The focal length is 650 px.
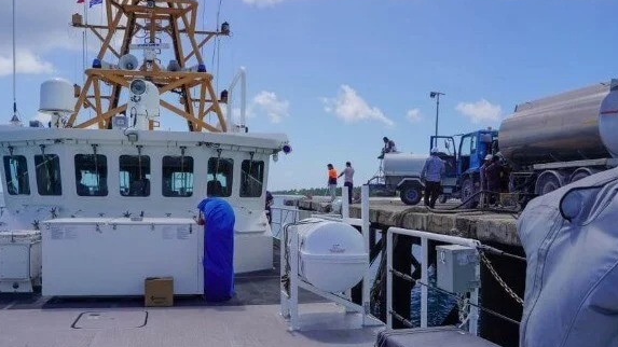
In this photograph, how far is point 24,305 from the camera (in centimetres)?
777

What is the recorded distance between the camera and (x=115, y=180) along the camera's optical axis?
1025cm

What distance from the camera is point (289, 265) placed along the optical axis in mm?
6806

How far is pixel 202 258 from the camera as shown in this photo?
8125mm

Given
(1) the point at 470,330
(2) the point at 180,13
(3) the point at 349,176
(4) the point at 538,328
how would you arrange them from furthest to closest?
(3) the point at 349,176
(2) the point at 180,13
(1) the point at 470,330
(4) the point at 538,328

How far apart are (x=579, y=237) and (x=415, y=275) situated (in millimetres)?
14109

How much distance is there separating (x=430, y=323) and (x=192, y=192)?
7397mm

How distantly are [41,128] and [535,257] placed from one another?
9071 mm

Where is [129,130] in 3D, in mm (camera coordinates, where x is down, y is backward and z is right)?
(-645, -9903, -2708)

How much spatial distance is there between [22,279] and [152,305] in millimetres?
1810

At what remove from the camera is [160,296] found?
7.83 metres

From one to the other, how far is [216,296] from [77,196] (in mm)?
3540

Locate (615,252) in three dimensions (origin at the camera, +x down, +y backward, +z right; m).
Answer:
(0.30, -2.44, 1.16)

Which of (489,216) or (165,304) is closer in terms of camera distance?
(165,304)

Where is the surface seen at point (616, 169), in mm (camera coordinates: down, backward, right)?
(-17, -2961, 1409)

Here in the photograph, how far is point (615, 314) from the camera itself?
2492 millimetres

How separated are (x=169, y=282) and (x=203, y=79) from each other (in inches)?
209

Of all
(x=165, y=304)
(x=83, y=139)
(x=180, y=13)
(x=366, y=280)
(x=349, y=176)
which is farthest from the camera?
(x=349, y=176)

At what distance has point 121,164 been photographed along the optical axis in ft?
33.7

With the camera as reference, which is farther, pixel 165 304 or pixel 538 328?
pixel 165 304

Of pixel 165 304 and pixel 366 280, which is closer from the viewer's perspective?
pixel 366 280

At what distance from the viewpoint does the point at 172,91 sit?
1270 cm

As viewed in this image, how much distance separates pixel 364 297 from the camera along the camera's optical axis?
21.9ft
